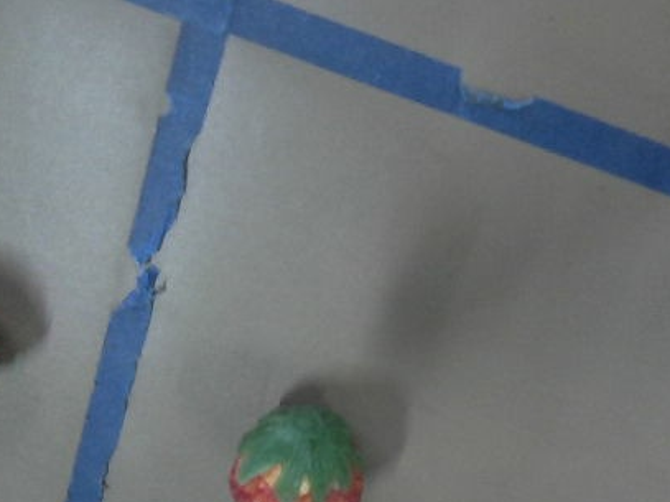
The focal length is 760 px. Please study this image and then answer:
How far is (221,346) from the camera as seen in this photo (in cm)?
19.1

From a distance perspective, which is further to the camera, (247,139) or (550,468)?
(550,468)

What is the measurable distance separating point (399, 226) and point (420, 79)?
33 millimetres

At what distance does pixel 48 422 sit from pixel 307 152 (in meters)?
0.103

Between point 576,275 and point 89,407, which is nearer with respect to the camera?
point 576,275

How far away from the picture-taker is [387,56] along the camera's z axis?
0.527 ft

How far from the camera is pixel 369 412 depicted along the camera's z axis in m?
0.193

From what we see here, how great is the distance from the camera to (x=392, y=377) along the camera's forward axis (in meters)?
0.188

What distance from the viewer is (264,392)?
195 millimetres

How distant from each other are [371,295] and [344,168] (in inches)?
1.23

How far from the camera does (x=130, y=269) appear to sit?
0.187 m

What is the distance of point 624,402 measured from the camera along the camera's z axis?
0.182 meters

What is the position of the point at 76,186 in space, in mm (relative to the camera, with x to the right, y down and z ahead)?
(-60, -15, 180)

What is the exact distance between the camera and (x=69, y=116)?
0.573 feet

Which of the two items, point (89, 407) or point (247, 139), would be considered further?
point (89, 407)

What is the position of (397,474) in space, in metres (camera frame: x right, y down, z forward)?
(0.016, 0.059, 0.199)

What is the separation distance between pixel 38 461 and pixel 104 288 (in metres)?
0.058

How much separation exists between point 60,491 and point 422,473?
10.0 centimetres

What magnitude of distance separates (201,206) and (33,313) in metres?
0.054

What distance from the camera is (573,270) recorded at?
6.77 inches

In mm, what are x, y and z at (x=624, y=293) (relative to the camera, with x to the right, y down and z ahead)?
(67, 10, 172)
